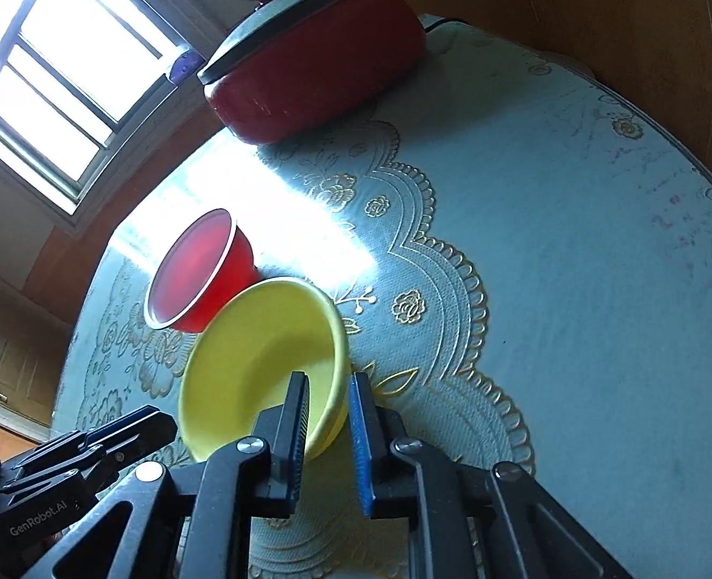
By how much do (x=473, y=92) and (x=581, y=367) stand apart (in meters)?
0.267

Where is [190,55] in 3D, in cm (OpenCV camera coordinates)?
(-60.1, -89.3, 89.3)

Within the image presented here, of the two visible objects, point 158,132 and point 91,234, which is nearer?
point 158,132

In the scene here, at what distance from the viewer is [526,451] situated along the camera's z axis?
4.70 inches

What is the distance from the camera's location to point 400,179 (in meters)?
0.249

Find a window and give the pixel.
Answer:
(40, 43)

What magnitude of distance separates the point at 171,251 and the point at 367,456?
0.275 metres

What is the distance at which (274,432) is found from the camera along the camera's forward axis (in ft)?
0.289

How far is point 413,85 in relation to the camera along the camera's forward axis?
12.77 inches

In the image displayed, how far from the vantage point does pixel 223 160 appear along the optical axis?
50.1cm

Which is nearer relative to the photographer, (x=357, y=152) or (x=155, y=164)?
(x=357, y=152)

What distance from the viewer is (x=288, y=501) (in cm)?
6.4

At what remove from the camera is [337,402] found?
0.418 feet

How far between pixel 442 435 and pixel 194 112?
140.6 cm

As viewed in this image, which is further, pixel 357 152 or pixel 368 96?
pixel 368 96

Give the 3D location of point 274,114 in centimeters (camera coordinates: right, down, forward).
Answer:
(-9.5, -21.3, 35.2)

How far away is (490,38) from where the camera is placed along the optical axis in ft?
1.026

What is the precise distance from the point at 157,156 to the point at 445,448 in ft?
5.084
